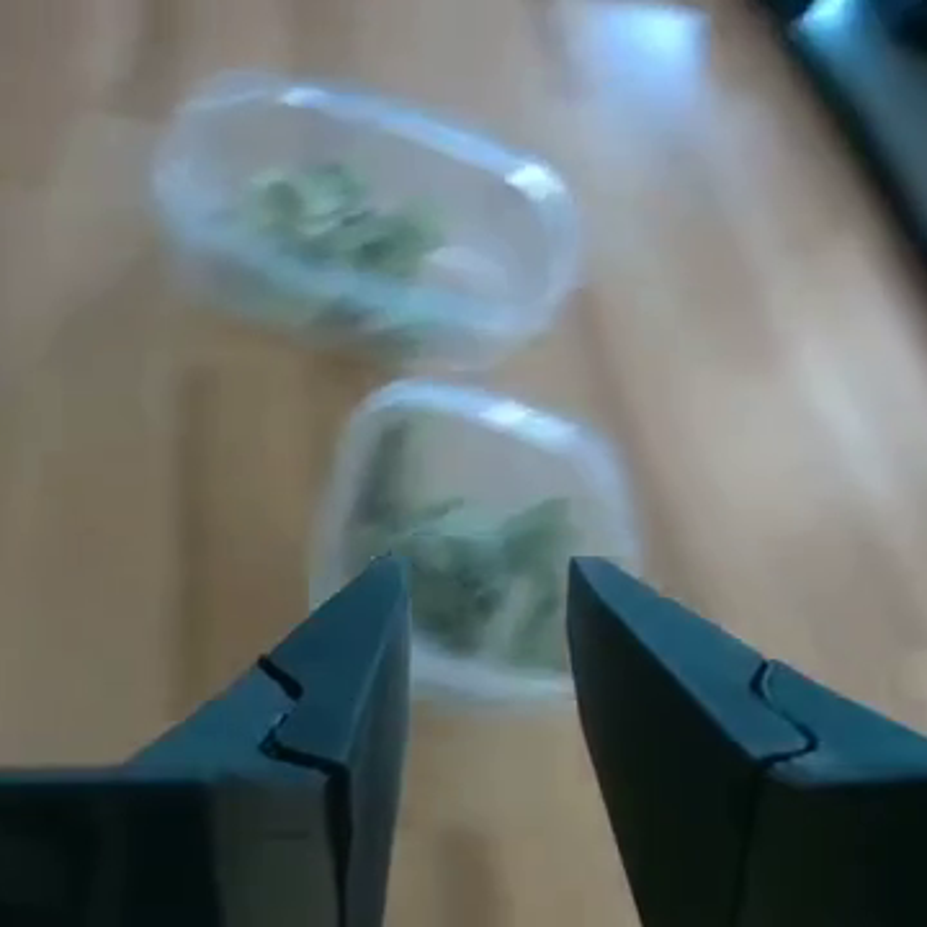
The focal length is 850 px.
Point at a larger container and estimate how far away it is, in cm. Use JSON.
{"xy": [263, 124], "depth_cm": 32.3}
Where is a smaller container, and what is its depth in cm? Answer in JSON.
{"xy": [475, 485], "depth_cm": 24.6}
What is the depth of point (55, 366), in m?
0.270
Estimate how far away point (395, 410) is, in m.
0.236
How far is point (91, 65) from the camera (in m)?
0.354
